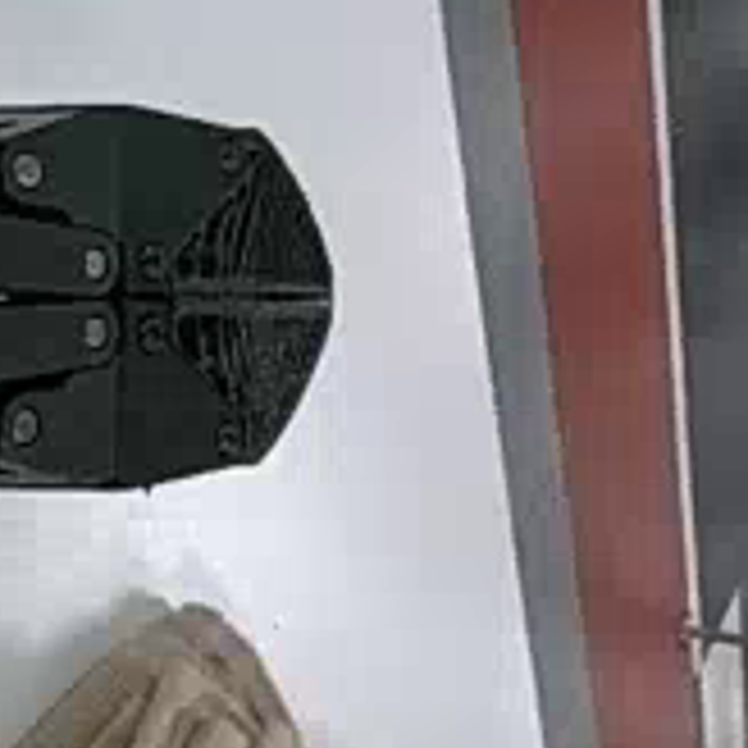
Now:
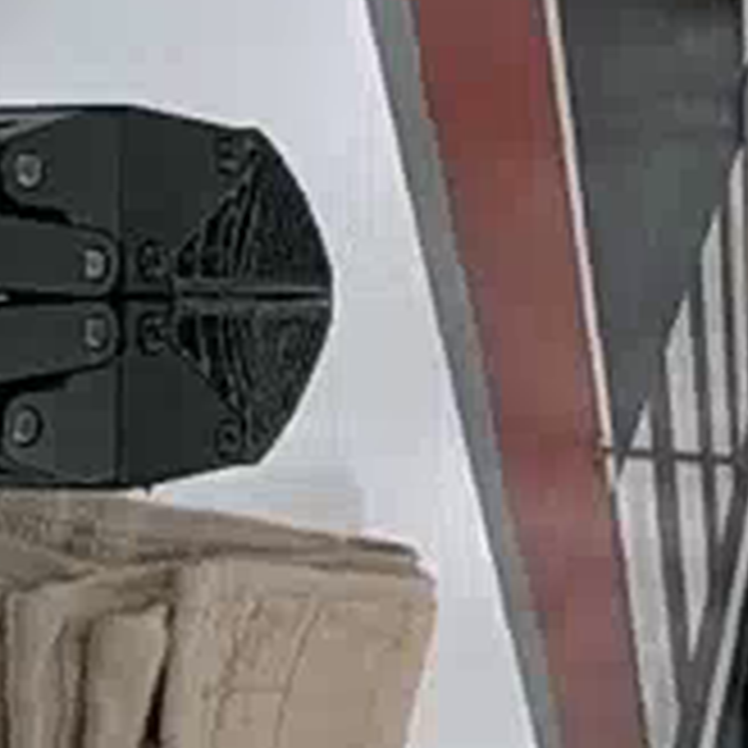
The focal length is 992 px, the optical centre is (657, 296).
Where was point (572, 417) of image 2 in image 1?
[658, 596]
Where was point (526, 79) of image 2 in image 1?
[637, 256]
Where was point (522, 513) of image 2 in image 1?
[599, 690]
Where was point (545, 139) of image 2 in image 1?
[651, 313]
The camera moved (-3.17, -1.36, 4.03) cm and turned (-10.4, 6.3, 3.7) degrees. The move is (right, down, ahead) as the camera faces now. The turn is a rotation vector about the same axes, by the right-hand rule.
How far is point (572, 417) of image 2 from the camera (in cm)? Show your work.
Match in image 1: (658, 596)
Lens distortion: small
Corrected for the turn = (658, 596) rotated by (10.4, -6.3, -3.7) degrees = (563, 411)
Shift in x = 563 - 572 = -9 px, too small to triangulate
Depth ≈ 342.1 cm
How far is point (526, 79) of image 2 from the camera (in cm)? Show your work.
Match in image 1: (637, 256)
Lens distortion: small
Corrected for the turn = (637, 256) rotated by (10.4, -6.3, -3.7) degrees = (517, 76)
Shift in x = 517 - 526 = -9 px, too small to triangulate
Depth ≈ 284.2 cm
